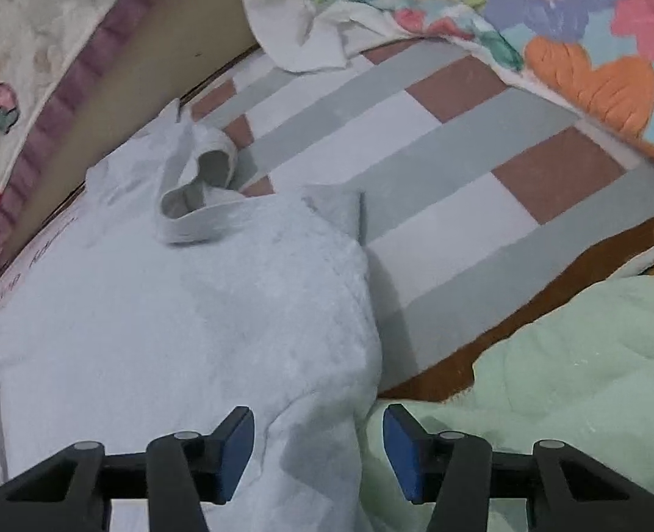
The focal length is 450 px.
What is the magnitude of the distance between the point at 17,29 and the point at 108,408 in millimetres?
518

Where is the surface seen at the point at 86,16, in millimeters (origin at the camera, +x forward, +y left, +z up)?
(456, 302, 330)

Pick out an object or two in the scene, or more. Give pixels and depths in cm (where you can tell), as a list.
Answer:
- pale green blanket (625,409)
- floral quilt (625,11): 21.4 cm

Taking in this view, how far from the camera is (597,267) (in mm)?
188

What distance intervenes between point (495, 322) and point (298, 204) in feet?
0.53

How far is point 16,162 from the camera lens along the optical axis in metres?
0.56

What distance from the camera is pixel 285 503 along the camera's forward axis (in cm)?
15.5

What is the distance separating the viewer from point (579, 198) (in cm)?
21.3

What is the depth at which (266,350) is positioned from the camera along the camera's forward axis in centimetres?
23.8

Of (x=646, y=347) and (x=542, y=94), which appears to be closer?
(x=646, y=347)

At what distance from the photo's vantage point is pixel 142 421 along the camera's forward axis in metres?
0.26

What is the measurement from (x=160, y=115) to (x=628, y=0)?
0.57 m

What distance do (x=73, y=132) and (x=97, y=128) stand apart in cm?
3.8

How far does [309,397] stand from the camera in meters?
0.18

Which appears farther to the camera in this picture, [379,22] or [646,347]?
[379,22]

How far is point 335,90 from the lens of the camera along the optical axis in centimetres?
39.4

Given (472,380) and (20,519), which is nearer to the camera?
(20,519)

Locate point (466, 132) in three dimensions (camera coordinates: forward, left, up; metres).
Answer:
(0.282, -0.092, 0.090)
